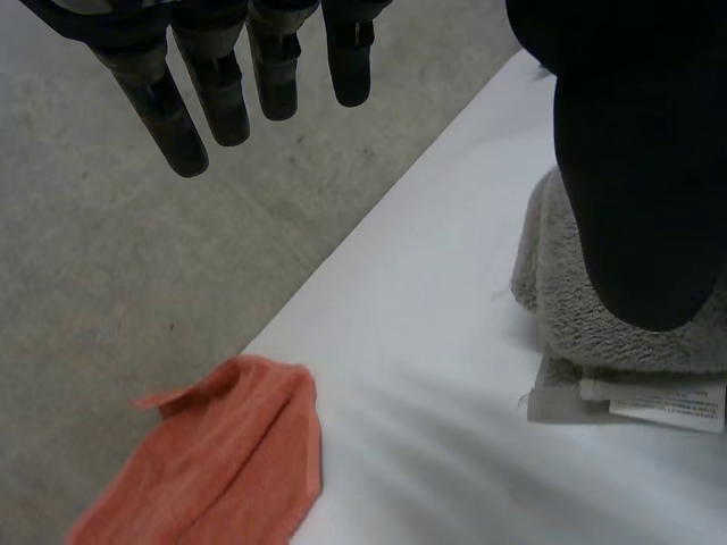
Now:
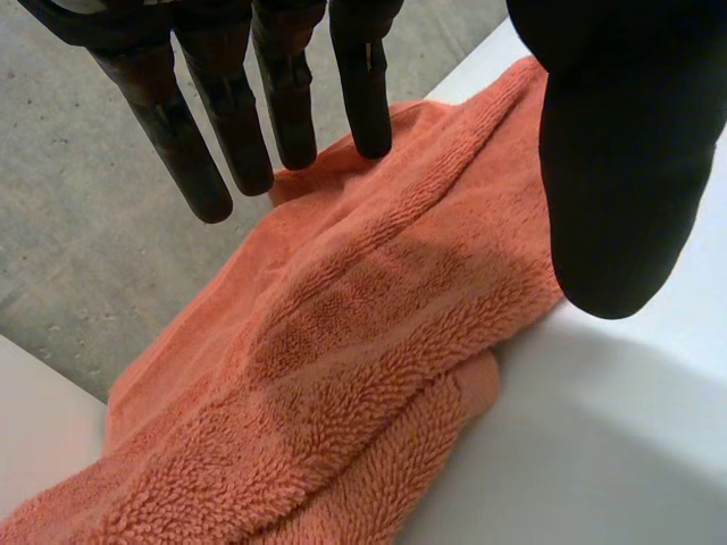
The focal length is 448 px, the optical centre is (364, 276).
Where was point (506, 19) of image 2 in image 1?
[344, 240]
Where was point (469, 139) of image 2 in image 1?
[247, 445]
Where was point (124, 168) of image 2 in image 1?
[36, 404]
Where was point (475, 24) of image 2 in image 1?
[320, 246]
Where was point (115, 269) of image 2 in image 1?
[26, 484]
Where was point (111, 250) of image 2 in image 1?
[24, 469]
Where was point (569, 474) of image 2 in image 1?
out of view
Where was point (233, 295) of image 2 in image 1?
[120, 508]
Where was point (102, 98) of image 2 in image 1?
[19, 356]
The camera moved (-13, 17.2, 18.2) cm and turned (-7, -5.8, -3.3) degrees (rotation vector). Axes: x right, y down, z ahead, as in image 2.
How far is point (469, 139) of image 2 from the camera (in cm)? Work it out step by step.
In image 1: (247, 445)
Lens distortion: small
With the camera's turn undone = (247, 445) rotated by (7, 5.8, 3.3) degrees = (290, 377)
Disparity in y = 377 - 139 = 238 px
Pixels from centre = 377 - 276 = 101 px
Depth = (focal length * move down - pixels from centre * move ahead) / disparity = (448 * 17.2 - 101 * 18.2) / 238 = (7705.6 - 1838.2) / 238 = 5867.4 / 238 = 24.7 cm
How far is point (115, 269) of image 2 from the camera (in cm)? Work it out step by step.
In image 1: (26, 484)
Lens distortion: small
With the camera's turn undone = (26, 484) rotated by (7, 5.8, 3.3) degrees = (96, 394)
Disparity in y = 394 - 269 = 125 px
Pixels from centre = 394 - 276 = 118 px
Depth = (focal length * move down - pixels from centre * move ahead) / disparity = (448 * 17.2 - 118 * 18.2) / 125 = (7705.6 - 2147.6) / 125 = 5558 / 125 = 44.5 cm
